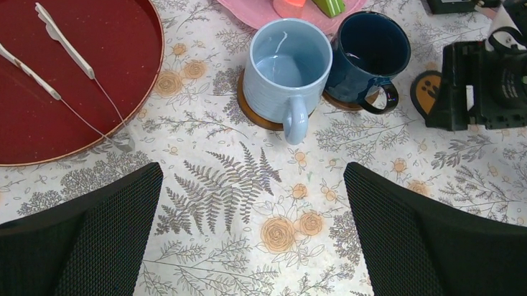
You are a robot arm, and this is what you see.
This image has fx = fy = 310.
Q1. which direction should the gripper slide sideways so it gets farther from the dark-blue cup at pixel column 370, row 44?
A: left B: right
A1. A: left

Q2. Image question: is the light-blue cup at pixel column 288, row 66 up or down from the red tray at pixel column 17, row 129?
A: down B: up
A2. B: up

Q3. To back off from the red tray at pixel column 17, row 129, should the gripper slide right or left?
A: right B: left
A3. A: right

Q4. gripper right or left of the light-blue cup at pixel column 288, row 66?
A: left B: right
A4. A: left

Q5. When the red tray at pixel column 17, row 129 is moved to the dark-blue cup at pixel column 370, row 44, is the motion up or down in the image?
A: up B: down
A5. A: up

